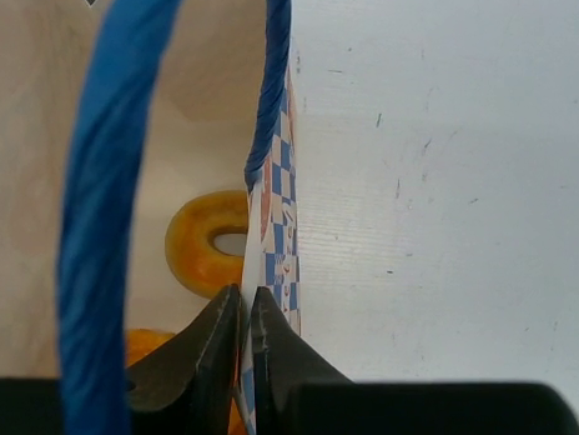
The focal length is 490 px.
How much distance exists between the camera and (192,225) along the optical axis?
37.6 cm

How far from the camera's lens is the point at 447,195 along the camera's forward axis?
0.411 meters

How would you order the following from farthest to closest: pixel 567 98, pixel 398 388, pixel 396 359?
pixel 567 98, pixel 396 359, pixel 398 388

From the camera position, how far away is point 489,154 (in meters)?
0.417

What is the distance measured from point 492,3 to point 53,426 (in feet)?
1.578

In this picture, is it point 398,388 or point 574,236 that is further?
point 574,236

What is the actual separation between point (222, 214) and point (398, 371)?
18.9 centimetres

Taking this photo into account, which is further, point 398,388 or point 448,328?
point 448,328

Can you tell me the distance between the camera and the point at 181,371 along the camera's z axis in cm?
8.2

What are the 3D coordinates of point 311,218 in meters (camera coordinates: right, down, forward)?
(0.017, 0.001, 0.404)

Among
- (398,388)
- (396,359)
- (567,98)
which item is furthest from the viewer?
(567,98)

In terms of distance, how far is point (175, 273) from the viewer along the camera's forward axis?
0.376 meters

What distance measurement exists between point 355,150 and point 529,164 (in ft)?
0.480

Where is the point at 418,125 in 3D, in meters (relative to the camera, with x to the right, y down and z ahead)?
(0.107, -0.076, 0.417)

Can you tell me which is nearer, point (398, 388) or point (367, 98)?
point (398, 388)

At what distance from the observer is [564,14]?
0.434 metres

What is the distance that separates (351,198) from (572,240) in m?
0.186

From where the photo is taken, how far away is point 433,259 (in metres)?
0.404

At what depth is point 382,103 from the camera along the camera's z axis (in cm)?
41.8

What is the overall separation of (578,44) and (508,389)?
48.6 cm

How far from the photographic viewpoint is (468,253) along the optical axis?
40.6cm

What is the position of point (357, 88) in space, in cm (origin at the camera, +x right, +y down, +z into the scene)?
(5.6, -10.8, 41.8)

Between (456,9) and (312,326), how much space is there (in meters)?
0.294
